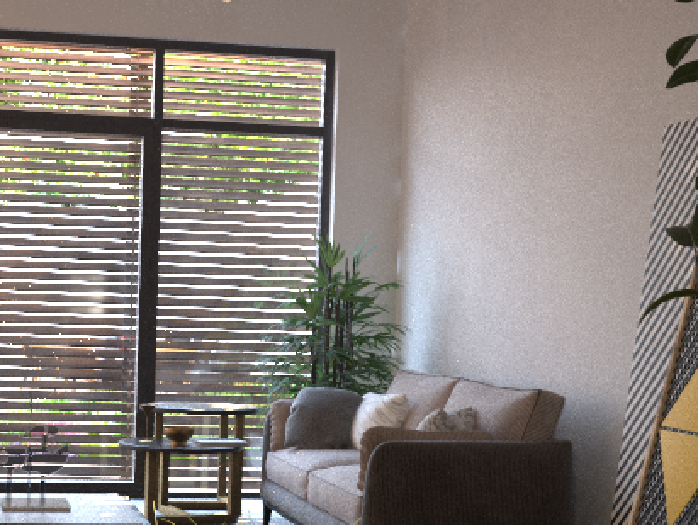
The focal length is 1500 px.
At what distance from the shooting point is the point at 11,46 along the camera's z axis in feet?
30.9

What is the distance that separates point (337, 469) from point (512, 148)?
197 centimetres

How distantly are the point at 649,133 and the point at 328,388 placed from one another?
9.81 feet

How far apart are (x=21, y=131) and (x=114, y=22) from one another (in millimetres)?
894

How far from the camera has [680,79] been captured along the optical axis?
14.2 ft

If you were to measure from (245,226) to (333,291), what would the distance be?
104 centimetres

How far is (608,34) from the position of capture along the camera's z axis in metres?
6.86

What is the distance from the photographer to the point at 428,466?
6335mm

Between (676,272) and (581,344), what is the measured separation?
1074 mm

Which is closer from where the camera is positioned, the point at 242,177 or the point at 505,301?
the point at 505,301

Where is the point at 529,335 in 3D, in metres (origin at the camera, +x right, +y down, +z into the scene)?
(0.89, 0.37, 7.59)

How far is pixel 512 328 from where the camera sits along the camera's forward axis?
781 centimetres

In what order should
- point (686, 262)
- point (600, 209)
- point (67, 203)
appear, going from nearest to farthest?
1. point (686, 262)
2. point (600, 209)
3. point (67, 203)

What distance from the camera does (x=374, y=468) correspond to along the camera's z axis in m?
6.31

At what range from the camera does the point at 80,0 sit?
30.7 feet

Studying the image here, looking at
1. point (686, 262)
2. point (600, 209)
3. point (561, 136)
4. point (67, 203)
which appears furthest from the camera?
point (67, 203)

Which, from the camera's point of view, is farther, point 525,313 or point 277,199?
point 277,199

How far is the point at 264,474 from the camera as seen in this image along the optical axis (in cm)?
838

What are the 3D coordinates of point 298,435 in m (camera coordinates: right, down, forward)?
(-0.27, 0.93, 8.03)

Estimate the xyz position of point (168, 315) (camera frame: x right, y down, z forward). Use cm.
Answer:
(-116, 34, 963)

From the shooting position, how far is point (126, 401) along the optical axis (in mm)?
9541

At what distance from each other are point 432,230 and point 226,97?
1.66m

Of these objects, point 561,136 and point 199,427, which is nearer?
point 561,136
